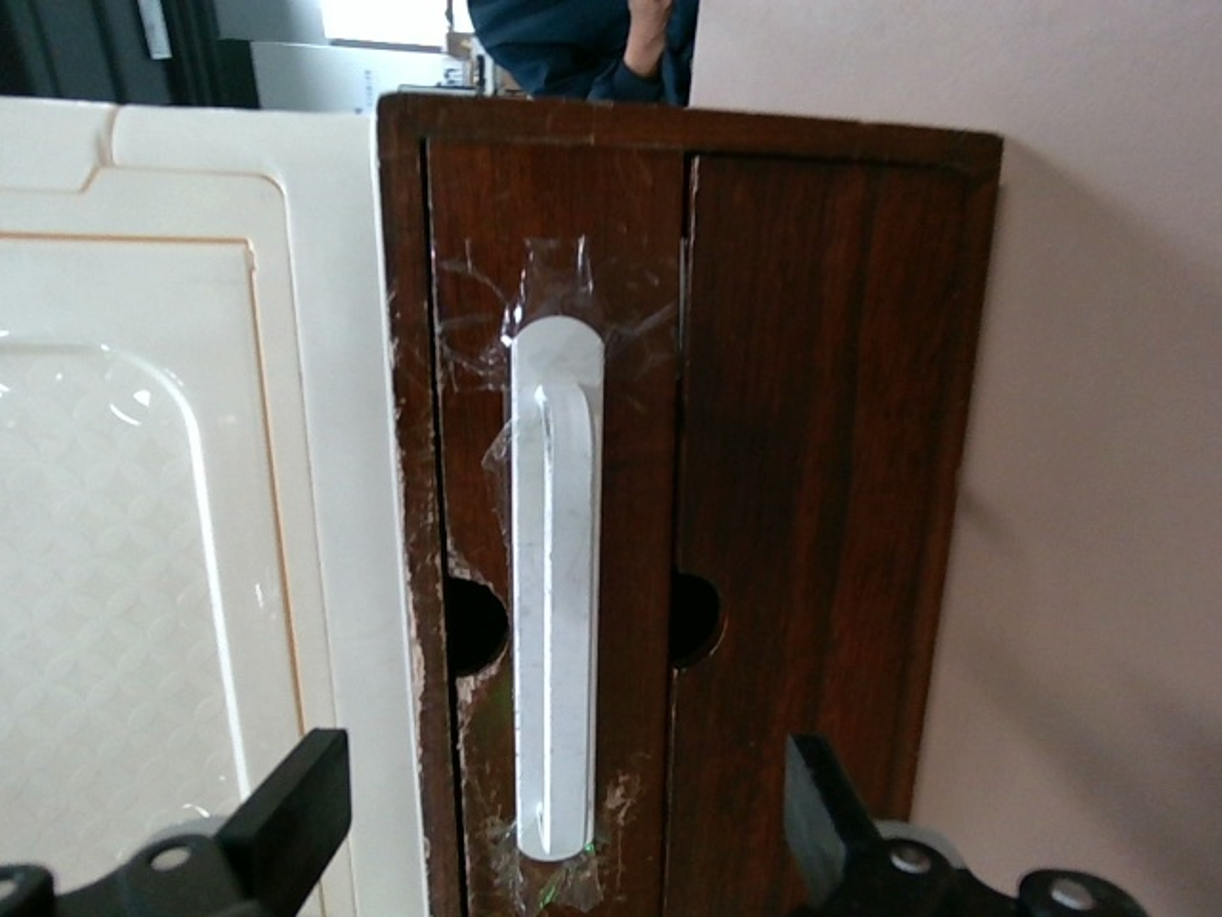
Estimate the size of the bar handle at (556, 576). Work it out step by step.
True size ≈ 18.9 cm
Opposite edges: (556, 316), (556, 860)
Size in the image = 860 - 316 = 544 px
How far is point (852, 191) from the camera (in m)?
0.246
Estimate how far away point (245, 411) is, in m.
0.235
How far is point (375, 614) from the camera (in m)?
0.261
